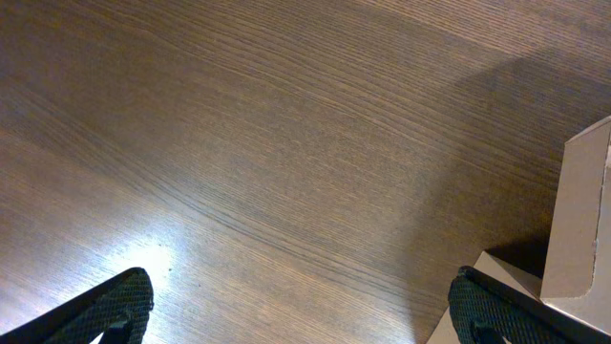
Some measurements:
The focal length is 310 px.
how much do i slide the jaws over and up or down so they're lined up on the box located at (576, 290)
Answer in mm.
Right 163 millimetres, down 73 millimetres.

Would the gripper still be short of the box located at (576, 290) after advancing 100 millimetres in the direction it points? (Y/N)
N.

